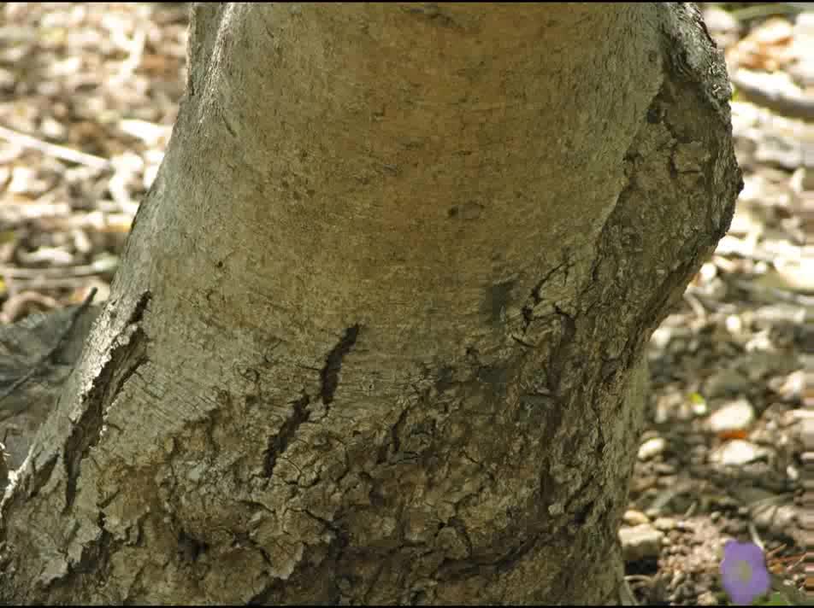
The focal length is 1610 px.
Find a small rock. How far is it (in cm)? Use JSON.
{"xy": [736, 453], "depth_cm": 130.9}
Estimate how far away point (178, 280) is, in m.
0.916
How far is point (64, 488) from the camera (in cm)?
96.6
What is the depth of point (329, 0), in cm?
81.1
